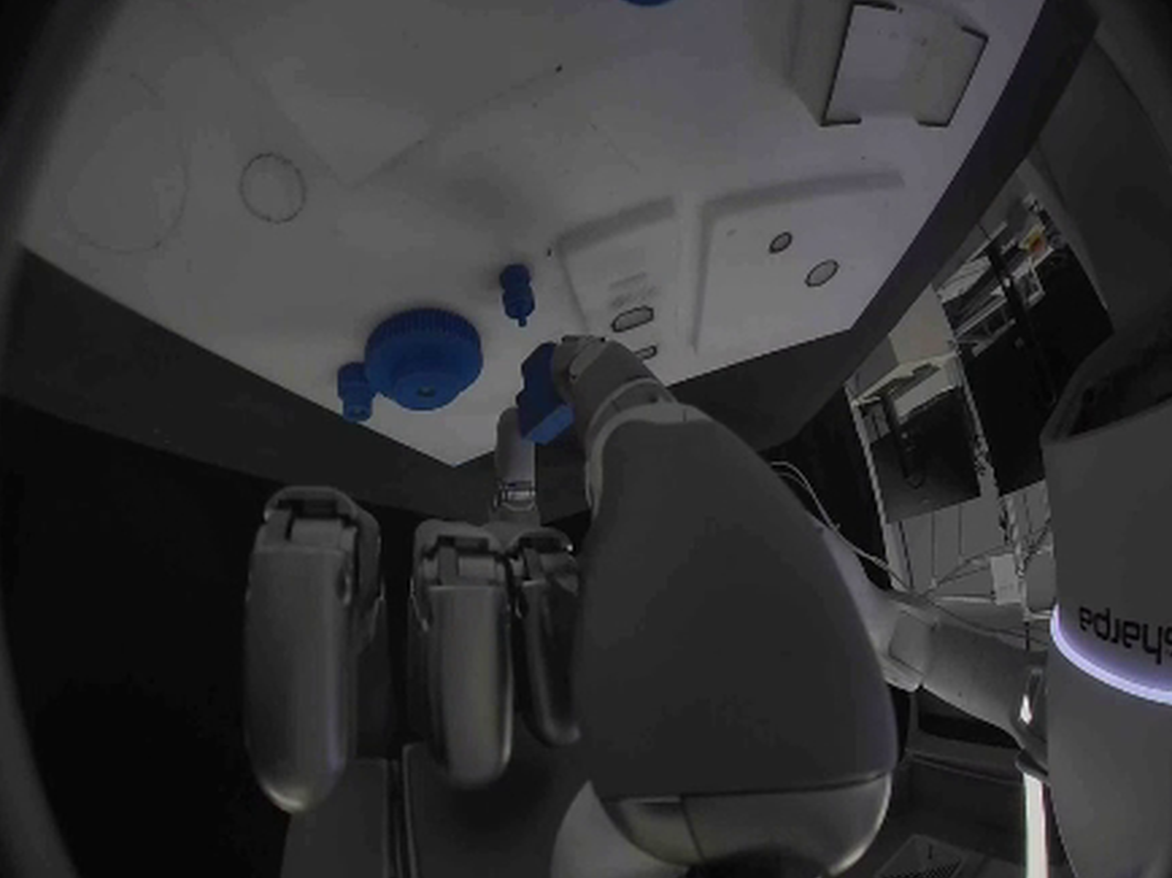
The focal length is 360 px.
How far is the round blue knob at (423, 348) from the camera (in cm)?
16.9
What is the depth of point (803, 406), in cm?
44.7
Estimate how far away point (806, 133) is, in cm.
10.4
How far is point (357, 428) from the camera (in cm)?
22.6
